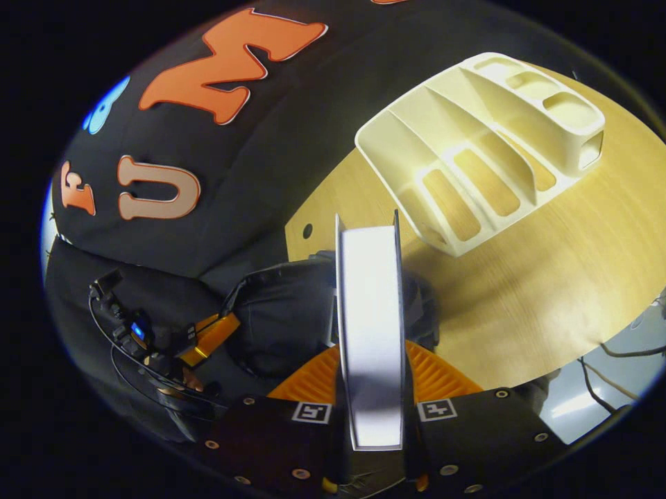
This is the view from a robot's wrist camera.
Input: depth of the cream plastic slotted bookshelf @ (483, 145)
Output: 29.6cm
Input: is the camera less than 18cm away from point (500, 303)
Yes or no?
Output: no
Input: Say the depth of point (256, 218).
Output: 79.4cm
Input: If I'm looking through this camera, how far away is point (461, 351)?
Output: 26.7cm
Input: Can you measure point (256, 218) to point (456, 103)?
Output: 74.4cm
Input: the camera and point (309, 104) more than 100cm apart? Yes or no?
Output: no
